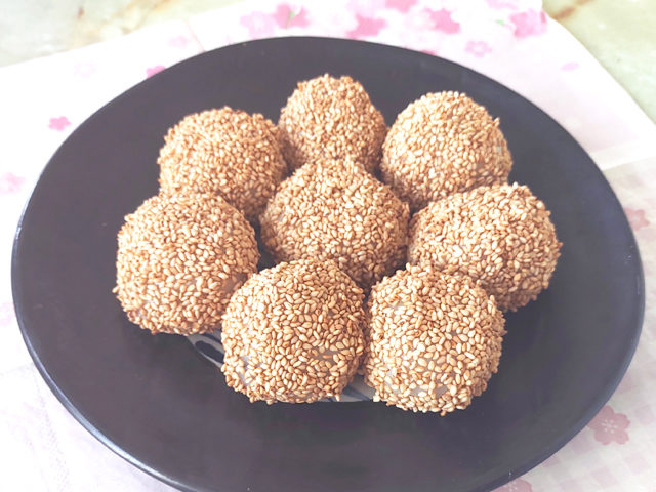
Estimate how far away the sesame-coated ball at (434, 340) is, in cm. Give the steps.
Opposite edges: (430, 267), (431, 412)
Real size ~ 5.0 cm
Apparent size = sqrt((431 - 430)**2 + (412 - 267)**2) = 145 px
Focal length ~ 510 px
Distance from the camera = focal length * real size / apparent size = 510 * 5.0 / 145 = 17.6 cm
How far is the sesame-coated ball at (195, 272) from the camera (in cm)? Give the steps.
Opposite edges: (115, 263), (258, 263)
Real size ~ 5.4 cm
Apparent size = 258 - 115 = 143 px
Distance from the camera = focal length * real size / apparent size = 510 * 5.4 / 143 = 19.3 cm
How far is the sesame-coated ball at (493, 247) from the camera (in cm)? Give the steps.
Opposite edges: (408, 246), (561, 246)
Real size ~ 6.1 cm
Apparent size = 561 - 408 = 153 px
Distance from the camera = focal length * real size / apparent size = 510 * 6.1 / 153 = 20.3 cm
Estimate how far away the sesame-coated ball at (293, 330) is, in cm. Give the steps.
Opposite edges: (296, 259), (295, 403)
Real size ~ 5.0 cm
Apparent size = sqrt((296 - 295)**2 + (403 - 259)**2) = 144 px
Distance from the camera = focal length * real size / apparent size = 510 * 5.0 / 144 = 17.7 cm
